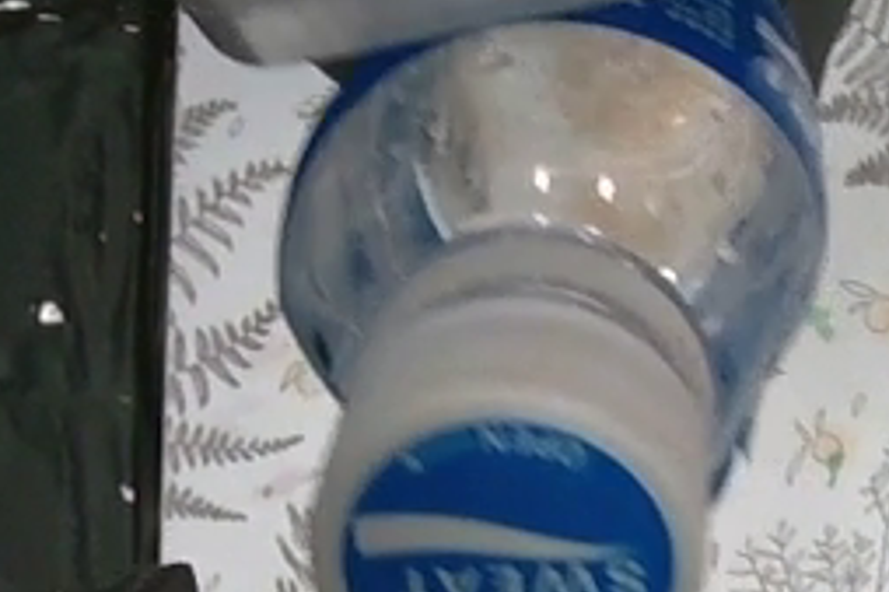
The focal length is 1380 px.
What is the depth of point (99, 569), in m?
0.383
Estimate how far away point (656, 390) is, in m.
0.103
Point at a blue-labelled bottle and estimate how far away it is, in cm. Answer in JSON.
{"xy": [558, 218], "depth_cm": 12.4}
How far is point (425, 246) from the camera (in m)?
0.129
